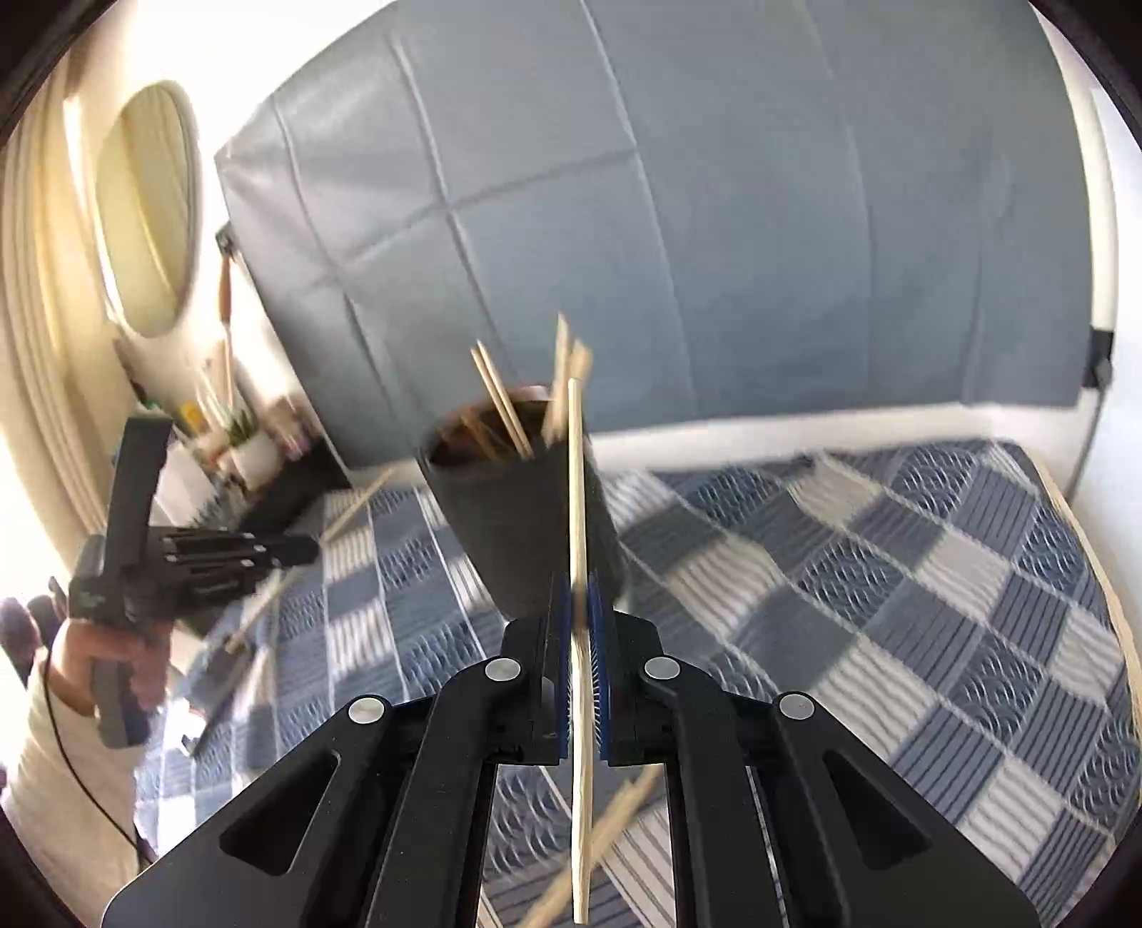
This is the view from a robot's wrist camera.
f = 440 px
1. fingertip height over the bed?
The tips are 6.7 inches up.
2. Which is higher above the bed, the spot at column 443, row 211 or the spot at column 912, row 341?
It's the spot at column 443, row 211.
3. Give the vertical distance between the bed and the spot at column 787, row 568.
It's 0.0 inches up.
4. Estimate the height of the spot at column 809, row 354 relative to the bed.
It's 3.3 inches up.
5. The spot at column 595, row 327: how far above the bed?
Its height is 5.5 inches.
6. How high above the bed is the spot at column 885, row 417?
It's 0.0 inches up.
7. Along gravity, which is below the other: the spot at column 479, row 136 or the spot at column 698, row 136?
It's the spot at column 698, row 136.
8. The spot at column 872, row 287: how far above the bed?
It's 6.1 inches up.
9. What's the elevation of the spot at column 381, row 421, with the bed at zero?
Its height is 2.8 inches.
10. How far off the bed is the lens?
The camera is at 10.6 inches.
